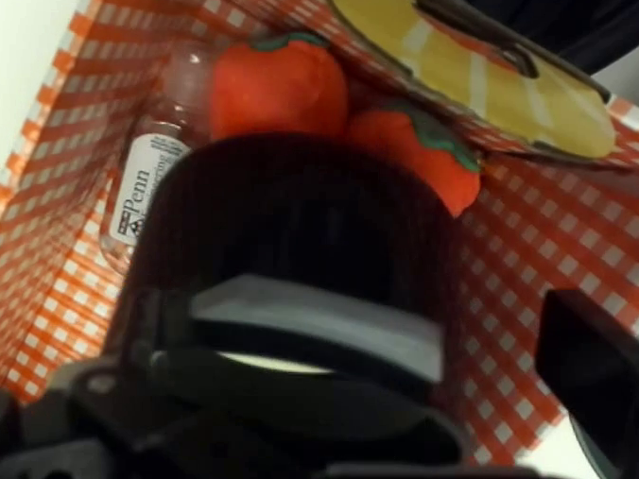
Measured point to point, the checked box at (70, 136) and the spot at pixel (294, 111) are 0.073 m apart.
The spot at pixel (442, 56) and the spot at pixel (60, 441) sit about 0.111 m from each other.
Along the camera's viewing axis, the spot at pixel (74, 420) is 0.108 m out.
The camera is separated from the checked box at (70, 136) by 0.201 m.
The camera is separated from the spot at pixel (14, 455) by 0.102 m.
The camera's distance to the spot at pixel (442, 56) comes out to 0.157 m.
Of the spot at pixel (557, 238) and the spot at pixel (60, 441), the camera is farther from the spot at pixel (557, 238).
